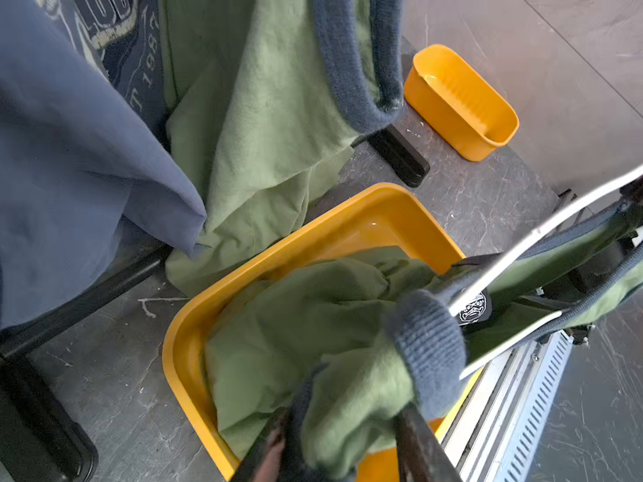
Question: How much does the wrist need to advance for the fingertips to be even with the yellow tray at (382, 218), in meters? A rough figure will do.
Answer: about 0.37 meters

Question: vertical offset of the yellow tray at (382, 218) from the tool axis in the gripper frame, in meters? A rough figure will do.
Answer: down: 0.07 meters

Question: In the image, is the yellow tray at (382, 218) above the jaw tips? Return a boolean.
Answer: true

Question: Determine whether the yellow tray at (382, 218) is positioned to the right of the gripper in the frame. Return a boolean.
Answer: true

